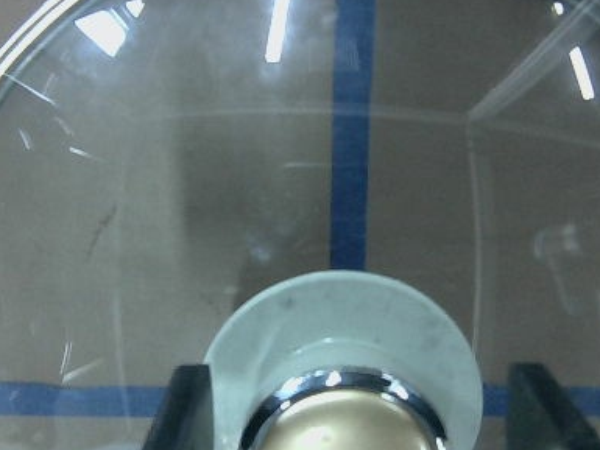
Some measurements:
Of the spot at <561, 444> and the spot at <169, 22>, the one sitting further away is the spot at <169, 22>.
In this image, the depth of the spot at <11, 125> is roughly 20.1 centimetres.
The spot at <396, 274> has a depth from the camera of 21.0 centimetres.
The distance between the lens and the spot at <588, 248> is 20.7 centimetres.
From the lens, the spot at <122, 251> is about 20.9 centimetres away.
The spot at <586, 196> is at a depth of 20.3 centimetres.
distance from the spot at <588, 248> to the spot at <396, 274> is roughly 5.5 centimetres
